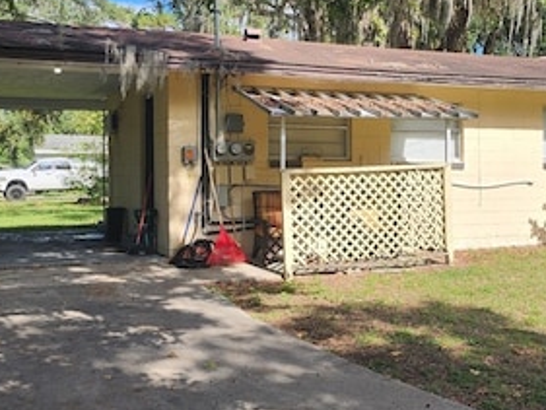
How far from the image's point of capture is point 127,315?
26.2 ft

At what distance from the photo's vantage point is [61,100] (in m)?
16.4

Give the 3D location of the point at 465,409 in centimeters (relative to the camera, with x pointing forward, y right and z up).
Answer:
(499, 122, -129)

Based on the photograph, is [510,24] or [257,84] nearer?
[257,84]

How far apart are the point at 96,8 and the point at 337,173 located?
28.0m

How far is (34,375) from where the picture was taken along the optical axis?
6.00 m

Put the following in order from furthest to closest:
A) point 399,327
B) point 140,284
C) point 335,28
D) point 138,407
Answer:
point 335,28
point 140,284
point 399,327
point 138,407

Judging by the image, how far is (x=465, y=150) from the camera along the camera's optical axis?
1292 centimetres

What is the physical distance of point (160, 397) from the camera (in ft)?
17.7

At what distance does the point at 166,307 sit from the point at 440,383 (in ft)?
11.7

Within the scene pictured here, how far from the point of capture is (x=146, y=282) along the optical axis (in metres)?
9.82

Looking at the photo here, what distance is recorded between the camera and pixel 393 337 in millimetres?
6987

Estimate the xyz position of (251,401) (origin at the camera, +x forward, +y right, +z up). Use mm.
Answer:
(5291, -121, -1267)

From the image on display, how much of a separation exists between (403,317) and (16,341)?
349cm

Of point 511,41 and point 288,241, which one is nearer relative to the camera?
point 288,241

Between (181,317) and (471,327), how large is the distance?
277 cm

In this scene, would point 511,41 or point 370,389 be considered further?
point 511,41

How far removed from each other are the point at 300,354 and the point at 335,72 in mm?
6290

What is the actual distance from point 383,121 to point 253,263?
3.20 m

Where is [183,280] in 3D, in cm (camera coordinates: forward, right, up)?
(991, -105, -91)

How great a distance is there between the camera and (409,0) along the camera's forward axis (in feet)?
61.0

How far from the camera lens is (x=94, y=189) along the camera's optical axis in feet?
96.0

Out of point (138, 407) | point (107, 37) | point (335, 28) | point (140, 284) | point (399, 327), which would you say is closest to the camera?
point (138, 407)
